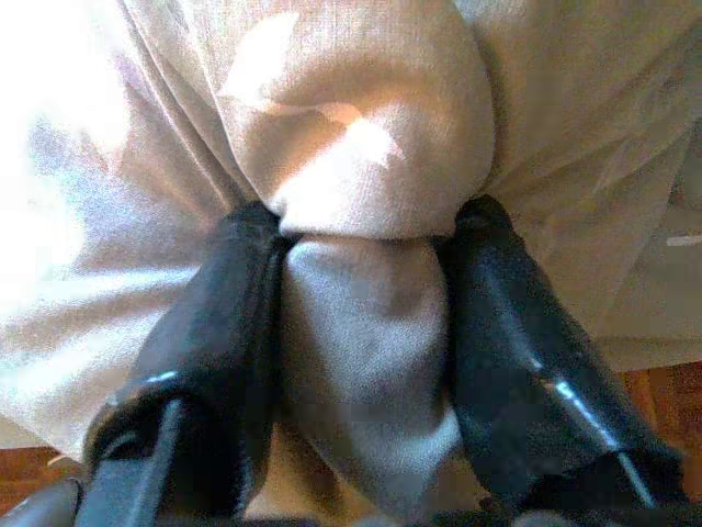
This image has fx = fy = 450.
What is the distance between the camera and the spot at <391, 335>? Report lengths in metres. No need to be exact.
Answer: 0.06
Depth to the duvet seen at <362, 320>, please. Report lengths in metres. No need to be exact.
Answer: 0.07
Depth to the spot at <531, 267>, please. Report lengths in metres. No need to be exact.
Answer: 0.07
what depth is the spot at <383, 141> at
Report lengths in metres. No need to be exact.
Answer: 0.06
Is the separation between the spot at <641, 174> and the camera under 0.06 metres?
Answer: No
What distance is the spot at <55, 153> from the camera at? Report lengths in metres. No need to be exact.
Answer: 0.09
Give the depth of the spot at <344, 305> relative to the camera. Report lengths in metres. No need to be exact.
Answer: 0.07
